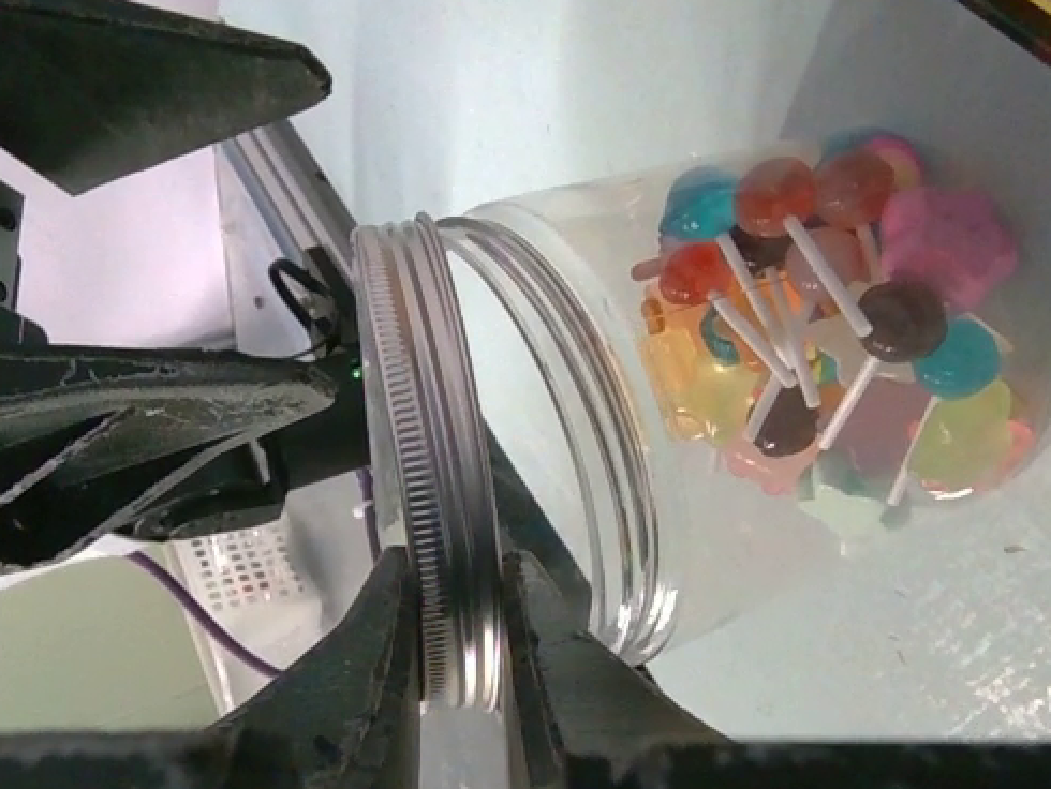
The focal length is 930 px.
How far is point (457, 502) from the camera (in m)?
0.123
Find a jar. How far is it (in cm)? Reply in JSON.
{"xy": [743, 339], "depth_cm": 14.9}
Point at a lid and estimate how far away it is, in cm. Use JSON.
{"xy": [432, 468], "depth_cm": 12.2}
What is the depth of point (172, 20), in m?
0.186
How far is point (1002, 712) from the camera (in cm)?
19.7
